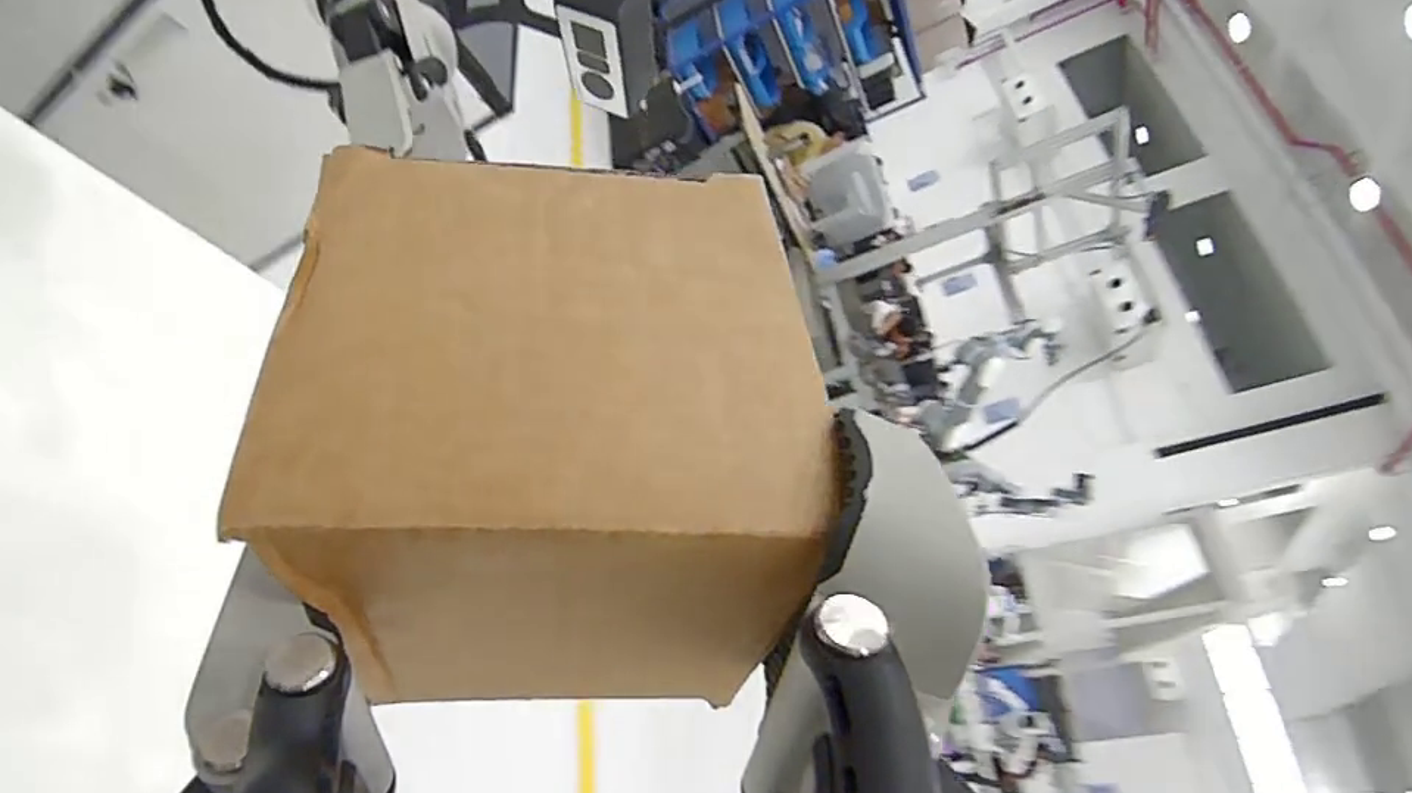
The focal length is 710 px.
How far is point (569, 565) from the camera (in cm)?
9.3
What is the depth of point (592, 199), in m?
0.124
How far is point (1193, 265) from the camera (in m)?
5.005
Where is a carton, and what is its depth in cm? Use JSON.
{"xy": [533, 414], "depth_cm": 9.6}
